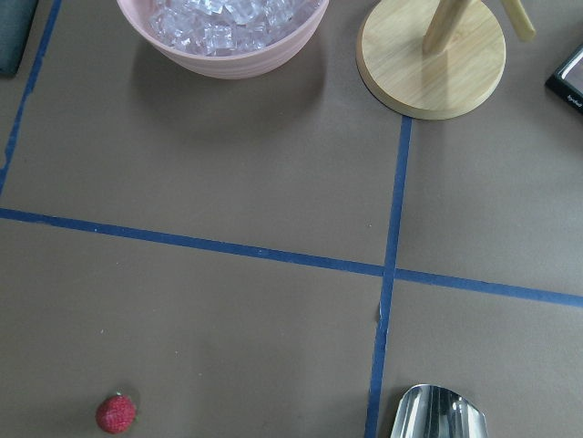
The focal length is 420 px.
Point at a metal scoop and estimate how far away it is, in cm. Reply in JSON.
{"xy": [432, 411], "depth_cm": 36.5}
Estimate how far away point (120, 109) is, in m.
0.444
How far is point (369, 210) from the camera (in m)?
0.413
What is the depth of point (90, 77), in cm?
45.3
